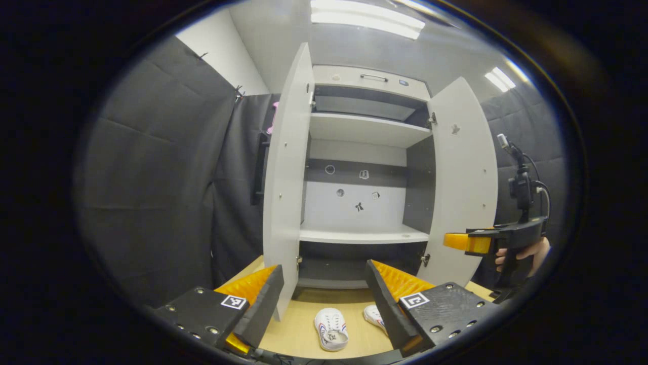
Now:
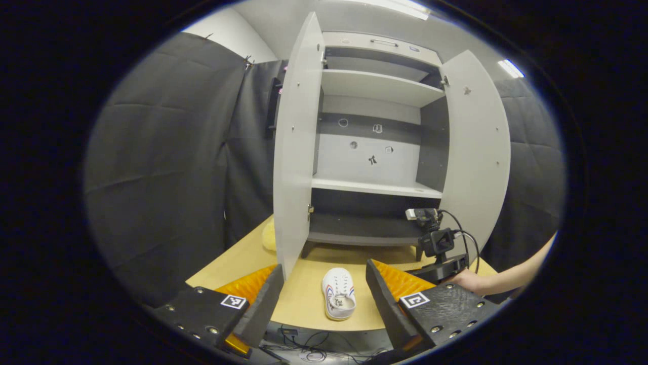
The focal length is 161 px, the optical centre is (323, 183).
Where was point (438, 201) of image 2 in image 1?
[425, 243]
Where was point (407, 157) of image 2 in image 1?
[393, 202]
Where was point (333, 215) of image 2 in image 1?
[322, 260]
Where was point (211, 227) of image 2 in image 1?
[199, 264]
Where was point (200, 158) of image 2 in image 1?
[187, 195]
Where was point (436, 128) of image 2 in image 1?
[422, 168]
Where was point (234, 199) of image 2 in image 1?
[220, 239]
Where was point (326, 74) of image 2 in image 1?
[314, 119]
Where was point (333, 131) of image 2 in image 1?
[320, 179]
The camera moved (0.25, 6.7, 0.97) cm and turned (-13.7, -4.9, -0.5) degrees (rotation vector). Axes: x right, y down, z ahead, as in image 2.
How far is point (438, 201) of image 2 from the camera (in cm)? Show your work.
In image 1: (425, 243)
Lens distortion: too large to triangulate
Depth ≈ 49.6 cm
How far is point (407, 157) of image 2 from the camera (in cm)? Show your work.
In image 1: (393, 202)
Lens distortion: too large to triangulate
Depth ≈ 71.7 cm
